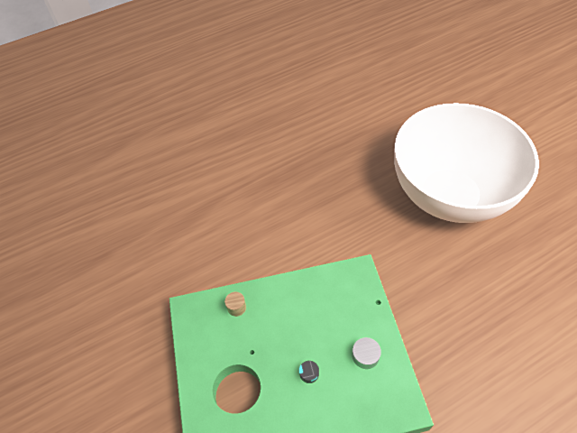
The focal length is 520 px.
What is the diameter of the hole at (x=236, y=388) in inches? 1.5
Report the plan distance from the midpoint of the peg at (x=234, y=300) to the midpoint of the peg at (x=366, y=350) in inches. 4.6
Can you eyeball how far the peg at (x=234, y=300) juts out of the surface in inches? 0.5
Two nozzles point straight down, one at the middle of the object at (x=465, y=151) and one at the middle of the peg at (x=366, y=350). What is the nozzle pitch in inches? 8.0
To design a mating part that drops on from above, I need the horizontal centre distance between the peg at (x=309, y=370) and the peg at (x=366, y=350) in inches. 1.9
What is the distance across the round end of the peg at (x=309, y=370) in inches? 0.6
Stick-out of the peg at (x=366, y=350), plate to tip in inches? 0.4
